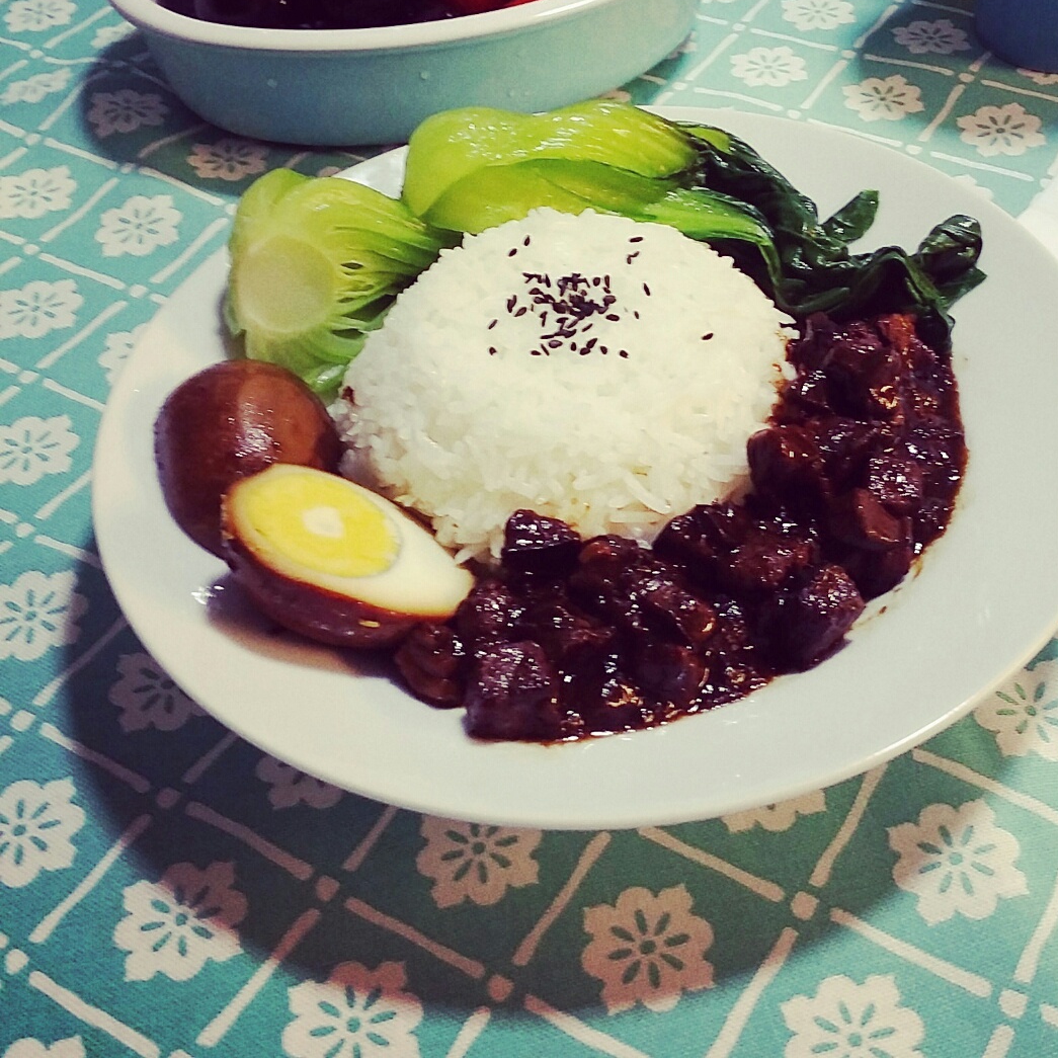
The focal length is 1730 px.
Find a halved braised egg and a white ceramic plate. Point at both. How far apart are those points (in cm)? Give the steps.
Halved braised egg: at (334, 558), depth ≈ 39.0 cm
White ceramic plate: at (762, 732), depth ≈ 36.6 cm
Gap across the image ≈ 10.1 cm
Depth gap = 39.0 - 36.6 = 2.4 cm
Total distance = sqrt(gap across the image^2 + depth gap^2) = sqrt(10.1^2 + 2.4^2) = 10.4 cm
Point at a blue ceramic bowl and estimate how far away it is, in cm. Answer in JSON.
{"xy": [419, 55], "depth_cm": 51.2}
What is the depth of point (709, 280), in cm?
47.3
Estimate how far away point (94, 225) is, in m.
0.536
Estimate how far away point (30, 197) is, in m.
0.547
